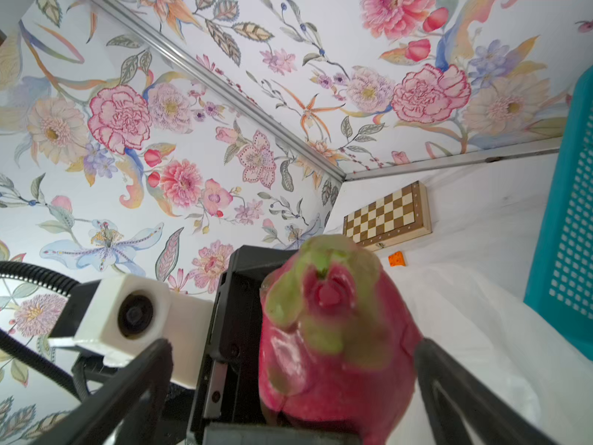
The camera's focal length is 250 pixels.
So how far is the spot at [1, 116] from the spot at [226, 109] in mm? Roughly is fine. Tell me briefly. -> Looks like 517 millimetres.
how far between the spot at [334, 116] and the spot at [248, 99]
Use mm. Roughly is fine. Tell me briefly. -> approx 284 millimetres
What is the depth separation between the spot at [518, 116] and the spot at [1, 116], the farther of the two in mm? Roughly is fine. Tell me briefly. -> 90 millimetres more distance.
